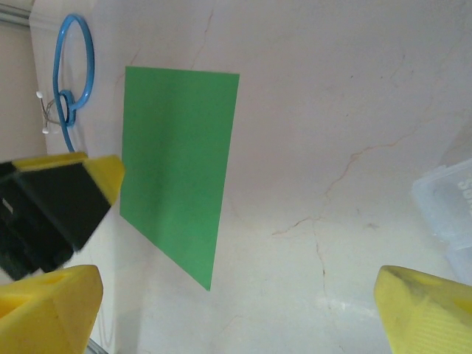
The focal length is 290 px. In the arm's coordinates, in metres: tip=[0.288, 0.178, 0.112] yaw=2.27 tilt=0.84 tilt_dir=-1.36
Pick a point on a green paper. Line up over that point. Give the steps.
Green paper: pixel (179, 110)
Going straight down, the gripper lands at: (363, 222)
Gap right in the picture ≈ -0.178 m
Gap up in the picture ≈ 0.075 m
Picture right, in the arm's axes = (cos(yaw), sin(yaw)) = (cos(2.27), sin(2.27)) = (-0.644, 0.765)
Picture up, in the arm's axes = (-sin(yaw), cos(yaw)) = (-0.765, -0.644)
Move = gap right * picture right + gap up * picture up = -0.178 * (-0.644, 0.765) + 0.075 * (-0.765, -0.644) = (0.057, -0.184) m
New position = tip + move = (0.288, 0.178) + (0.057, -0.184) = (0.345, -0.006) m
Length of the move = sqrt(0.057^2 + (-0.184)^2) = 0.193 m
Already lined up (within 0.02 m)? 0.193 >= 0.02, so no
